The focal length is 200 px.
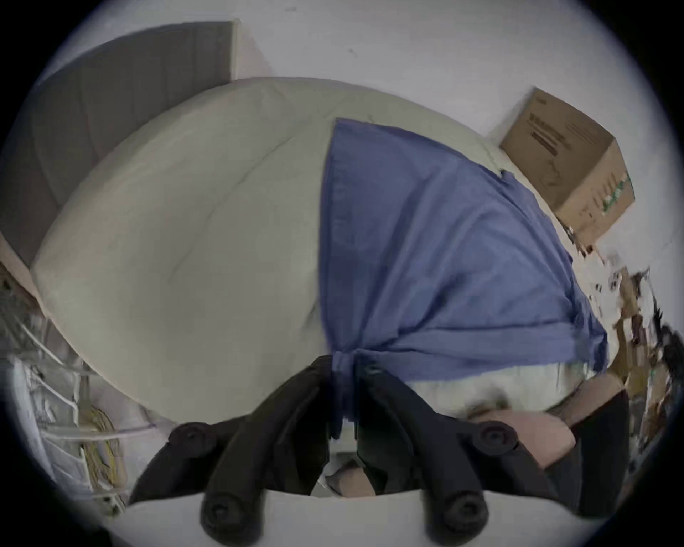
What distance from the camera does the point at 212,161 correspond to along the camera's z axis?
17.9 centimetres

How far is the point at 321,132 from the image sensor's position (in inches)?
9.67

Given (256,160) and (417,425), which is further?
(256,160)

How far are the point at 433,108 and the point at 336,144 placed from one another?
2.501 ft

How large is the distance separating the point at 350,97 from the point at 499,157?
55.7 centimetres

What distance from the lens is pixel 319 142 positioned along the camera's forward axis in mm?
229

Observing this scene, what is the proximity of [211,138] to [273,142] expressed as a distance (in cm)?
10.0

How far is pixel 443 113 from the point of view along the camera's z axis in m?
0.62

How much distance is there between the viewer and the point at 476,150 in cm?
41.6

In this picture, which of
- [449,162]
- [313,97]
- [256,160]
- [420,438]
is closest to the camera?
[420,438]

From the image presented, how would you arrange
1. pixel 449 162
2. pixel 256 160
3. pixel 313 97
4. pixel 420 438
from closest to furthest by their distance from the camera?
pixel 420 438, pixel 256 160, pixel 449 162, pixel 313 97

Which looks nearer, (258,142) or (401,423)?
(401,423)

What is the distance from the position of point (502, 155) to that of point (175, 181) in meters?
1.00

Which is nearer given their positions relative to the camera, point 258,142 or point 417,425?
point 417,425

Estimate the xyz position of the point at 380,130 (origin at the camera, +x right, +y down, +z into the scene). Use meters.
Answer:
(0.063, -0.239, 0.279)

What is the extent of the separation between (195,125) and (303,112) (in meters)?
0.19

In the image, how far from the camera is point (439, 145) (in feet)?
0.99

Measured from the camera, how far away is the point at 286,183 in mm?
182

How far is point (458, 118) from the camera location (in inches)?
28.87

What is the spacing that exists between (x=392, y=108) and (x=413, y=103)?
0.902ft

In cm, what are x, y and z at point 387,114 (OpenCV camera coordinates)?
(10.1, -36.3, 36.1)

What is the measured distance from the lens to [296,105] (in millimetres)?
299

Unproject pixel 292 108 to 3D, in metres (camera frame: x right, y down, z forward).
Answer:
(-0.093, -0.310, 0.287)
